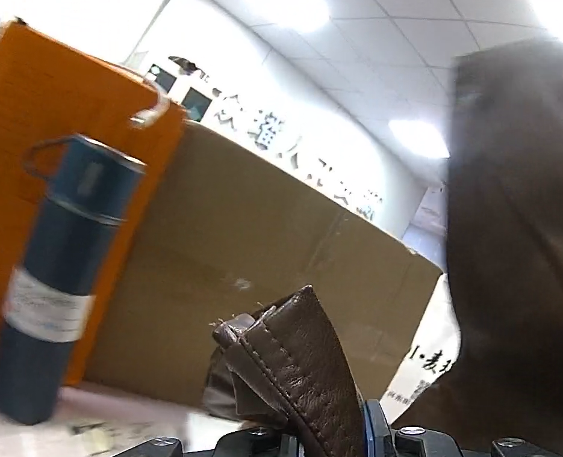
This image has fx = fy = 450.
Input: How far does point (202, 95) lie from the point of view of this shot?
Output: Around 390.8 cm.
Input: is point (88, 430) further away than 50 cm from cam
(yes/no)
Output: No.
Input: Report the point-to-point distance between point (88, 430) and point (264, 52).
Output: Around 453.1 cm.
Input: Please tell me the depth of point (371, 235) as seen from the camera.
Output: Around 54.8 cm.
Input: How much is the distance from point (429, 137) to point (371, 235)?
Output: Around 442.8 cm.
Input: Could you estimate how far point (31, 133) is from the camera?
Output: Around 31.9 cm.
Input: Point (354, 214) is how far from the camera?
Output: Around 52.9 cm.
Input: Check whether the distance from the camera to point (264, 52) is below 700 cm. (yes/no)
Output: Yes.
